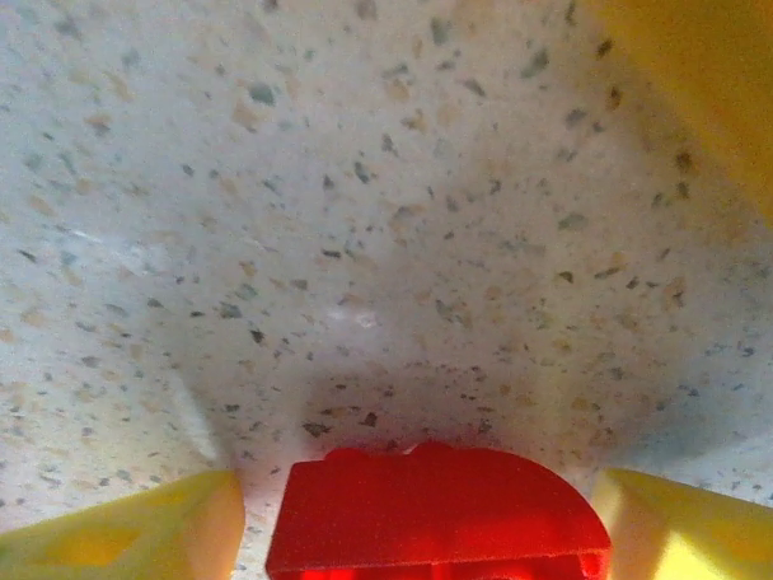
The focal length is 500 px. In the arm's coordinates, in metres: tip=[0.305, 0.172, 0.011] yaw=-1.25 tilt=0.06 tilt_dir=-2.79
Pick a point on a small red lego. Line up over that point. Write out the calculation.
Small red lego: pixel (436, 527)
Where the gripper would land: (416, 495)
Gap right in the picture ≈ 0.003 m
Gap up in the picture ≈ 0.015 m, ignoring height (the point only appears below the landing spot because of the viewpoint)
Picture right, in the arm's axes = (cos(yaw), sin(yaw)) = (cos(-1.25), sin(-1.25)) = (0.315, -0.949)
Picture up, in the arm's axes = (-sin(yaw), cos(yaw)) = (0.949, 0.315)
Move = gap right × picture right + gap up × picture up = 0.003 × (0.315, -0.949) + 0.015 × (0.949, 0.315) = (0.015, 0.002) m
Goal = tip + move = (0.305, 0.172) + (0.015, 0.002) = (0.320, 0.174) m
Length of the move = √(0.015² + 0.002²) = 0.015 m
Lined up to begin with (within 0.02 m)? 0.015 < 0.02, so yes
